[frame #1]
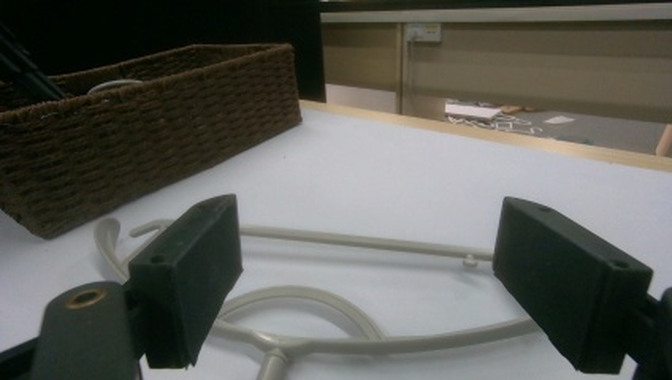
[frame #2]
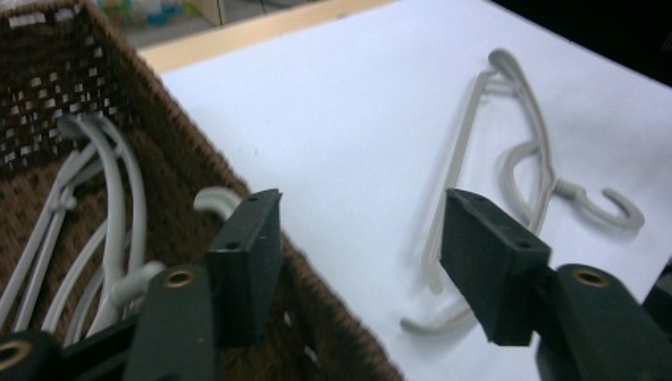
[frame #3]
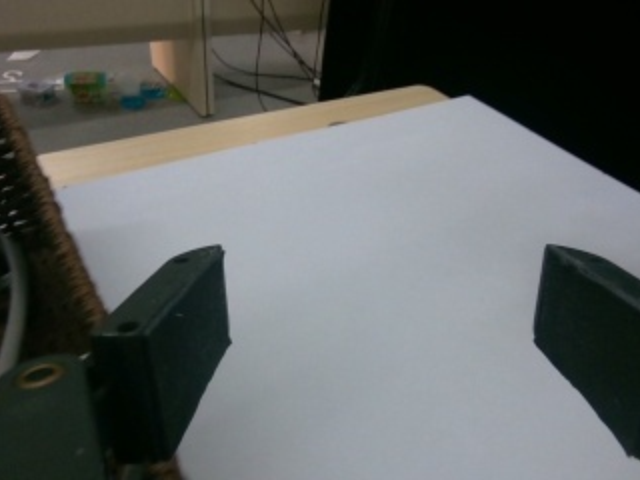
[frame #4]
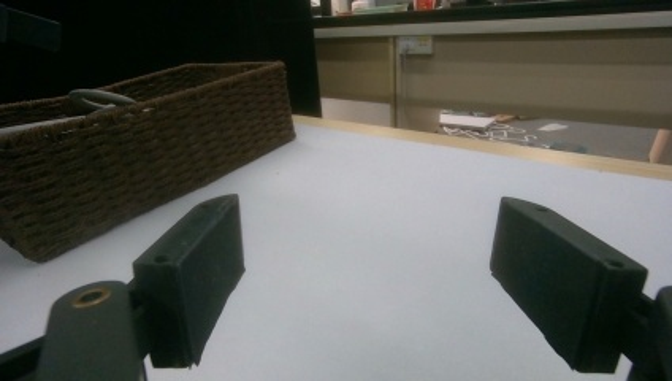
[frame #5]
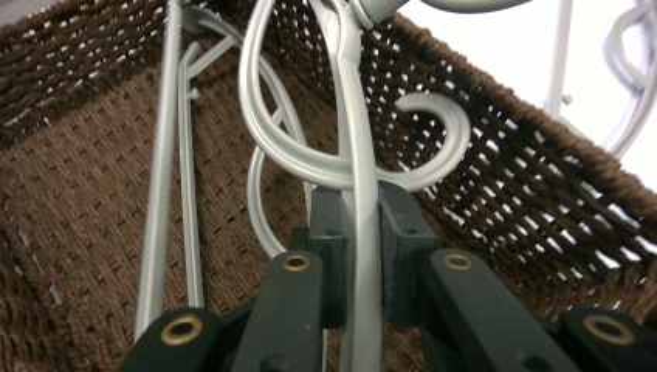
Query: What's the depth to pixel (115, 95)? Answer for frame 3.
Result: 187.3 cm
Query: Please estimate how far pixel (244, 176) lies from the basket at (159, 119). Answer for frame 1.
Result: 11.6 cm
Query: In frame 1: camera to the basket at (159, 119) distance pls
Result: 39.5 cm
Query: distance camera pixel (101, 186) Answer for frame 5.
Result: 25.5 cm
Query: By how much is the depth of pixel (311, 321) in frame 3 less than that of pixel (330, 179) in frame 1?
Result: 6.6 cm
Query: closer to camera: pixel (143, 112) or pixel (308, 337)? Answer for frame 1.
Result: Pixel (308, 337)
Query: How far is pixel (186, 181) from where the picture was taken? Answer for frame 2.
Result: 30.0 cm
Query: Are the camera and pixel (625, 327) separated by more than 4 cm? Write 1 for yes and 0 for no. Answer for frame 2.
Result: 1
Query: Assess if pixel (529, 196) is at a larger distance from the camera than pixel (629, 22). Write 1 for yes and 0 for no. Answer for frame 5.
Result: 0
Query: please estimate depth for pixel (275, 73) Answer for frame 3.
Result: 218.1 cm
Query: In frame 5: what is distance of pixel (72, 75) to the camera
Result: 27.8 cm
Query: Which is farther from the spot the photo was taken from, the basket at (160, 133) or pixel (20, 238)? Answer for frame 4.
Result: The basket at (160, 133)
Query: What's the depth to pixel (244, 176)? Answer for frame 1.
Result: 42.8 cm
